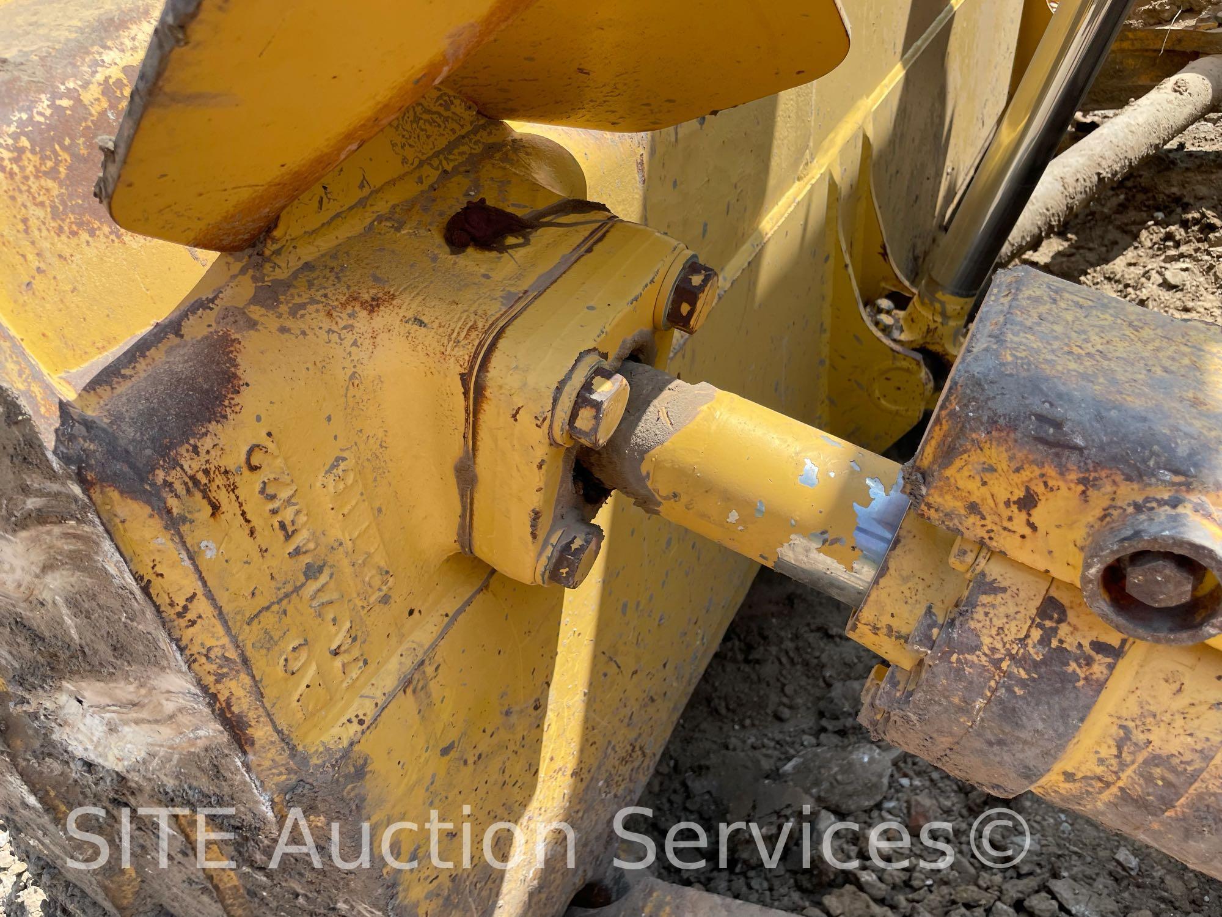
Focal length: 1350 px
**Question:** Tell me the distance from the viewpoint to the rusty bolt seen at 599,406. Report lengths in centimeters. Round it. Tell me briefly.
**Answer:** The camera is separated from the rusty bolt seen at 599,406 by 61cm.

